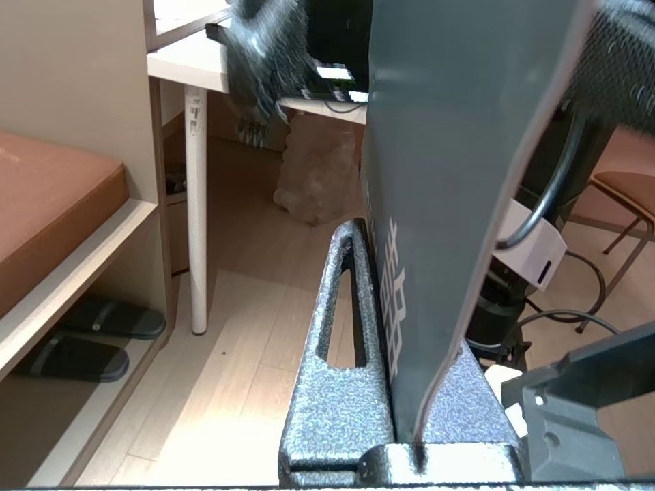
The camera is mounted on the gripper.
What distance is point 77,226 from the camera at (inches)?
29.3 in
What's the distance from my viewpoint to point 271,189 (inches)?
70.6 in
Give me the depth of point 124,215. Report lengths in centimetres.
85.2 cm
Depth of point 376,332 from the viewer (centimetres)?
9.1 cm
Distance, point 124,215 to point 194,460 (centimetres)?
52.5 cm
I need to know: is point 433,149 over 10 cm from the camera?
no
